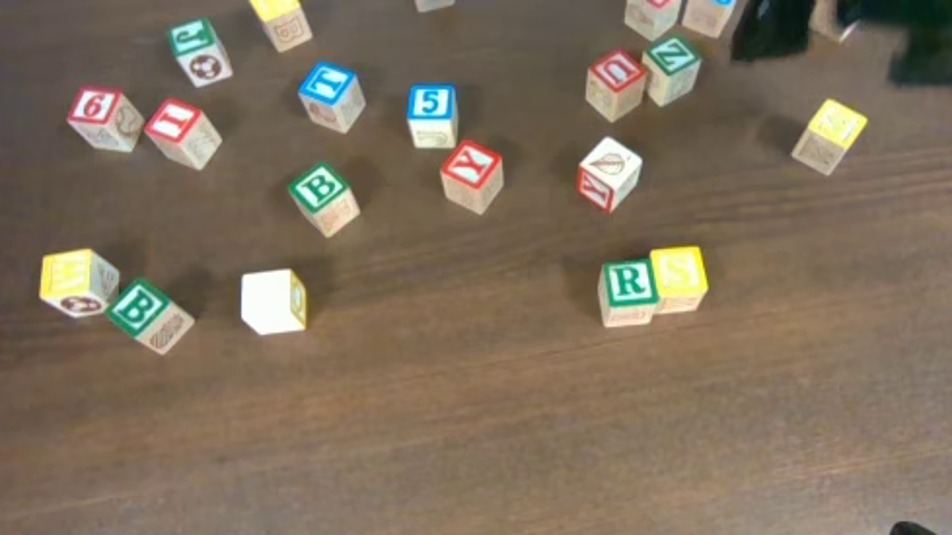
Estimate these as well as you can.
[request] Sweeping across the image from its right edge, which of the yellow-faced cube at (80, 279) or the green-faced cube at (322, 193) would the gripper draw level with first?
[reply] the green-faced cube
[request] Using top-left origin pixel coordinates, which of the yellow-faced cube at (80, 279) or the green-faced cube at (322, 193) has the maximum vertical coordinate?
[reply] the yellow-faced cube
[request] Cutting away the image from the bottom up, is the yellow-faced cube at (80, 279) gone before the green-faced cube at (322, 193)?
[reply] yes
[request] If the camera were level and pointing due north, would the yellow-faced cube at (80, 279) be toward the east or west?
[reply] west
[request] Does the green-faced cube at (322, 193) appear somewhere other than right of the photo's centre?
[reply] yes
